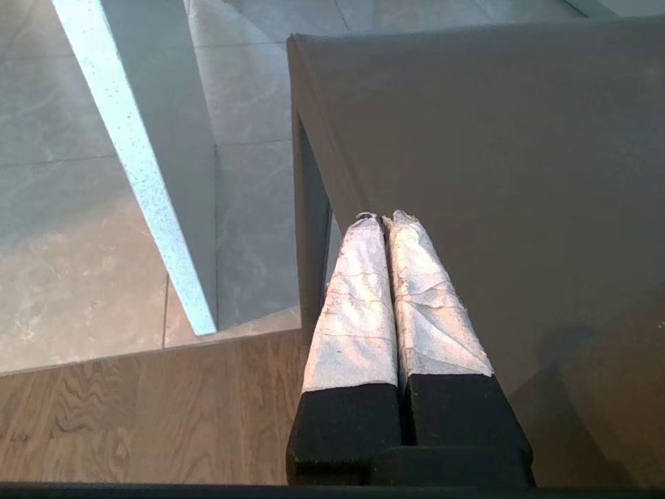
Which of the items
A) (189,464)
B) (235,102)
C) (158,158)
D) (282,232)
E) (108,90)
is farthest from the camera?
(235,102)

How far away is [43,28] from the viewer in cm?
177.9

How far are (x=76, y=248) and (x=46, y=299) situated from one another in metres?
0.142

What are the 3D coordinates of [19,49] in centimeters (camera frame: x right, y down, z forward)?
(-113.7, -72.8, 166.2)

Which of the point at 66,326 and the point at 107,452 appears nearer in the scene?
the point at 107,452

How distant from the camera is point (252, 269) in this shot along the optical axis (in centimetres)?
100.6

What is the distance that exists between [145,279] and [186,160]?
0.321m

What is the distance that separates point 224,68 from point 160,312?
1031 millimetres

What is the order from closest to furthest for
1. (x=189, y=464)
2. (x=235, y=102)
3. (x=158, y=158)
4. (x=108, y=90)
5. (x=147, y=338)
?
(x=108, y=90), (x=158, y=158), (x=189, y=464), (x=147, y=338), (x=235, y=102)

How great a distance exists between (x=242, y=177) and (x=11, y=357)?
0.652 metres

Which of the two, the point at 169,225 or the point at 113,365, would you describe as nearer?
the point at 169,225

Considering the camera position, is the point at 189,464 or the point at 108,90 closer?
the point at 108,90

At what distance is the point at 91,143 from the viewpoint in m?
1.299

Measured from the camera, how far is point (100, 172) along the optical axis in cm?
121.6

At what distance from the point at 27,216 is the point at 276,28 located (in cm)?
122.2

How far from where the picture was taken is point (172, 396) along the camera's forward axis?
0.807 m

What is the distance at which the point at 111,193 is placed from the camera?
1162 mm

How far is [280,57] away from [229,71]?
0.693 feet

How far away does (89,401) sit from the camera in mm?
796

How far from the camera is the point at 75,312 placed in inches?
36.14

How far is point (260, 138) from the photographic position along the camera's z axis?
4.372 ft

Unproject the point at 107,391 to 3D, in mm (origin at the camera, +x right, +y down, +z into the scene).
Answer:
(-402, 254, 810)

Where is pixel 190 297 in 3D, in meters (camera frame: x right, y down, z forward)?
(-0.248, 0.085, 0.797)
